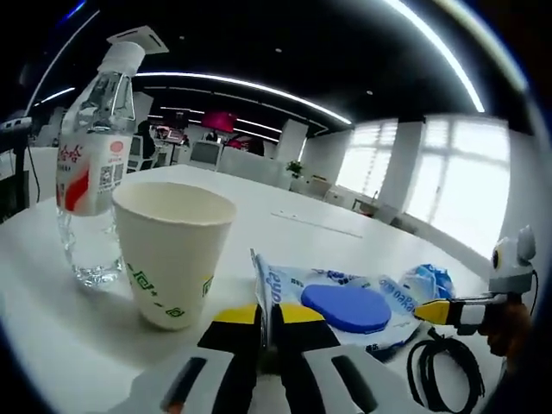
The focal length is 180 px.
Can you tell how far point [365, 195] is from the camera?
=> The camera is 11.2 ft from point [365, 195].
Report the depth difference of point [325, 181] with respect to point [300, 226].
=> By about 9.5 ft.
How much larger is the depth of point [362, 194] than that of point [266, 178]?
=> It's 7.2 ft farther away.
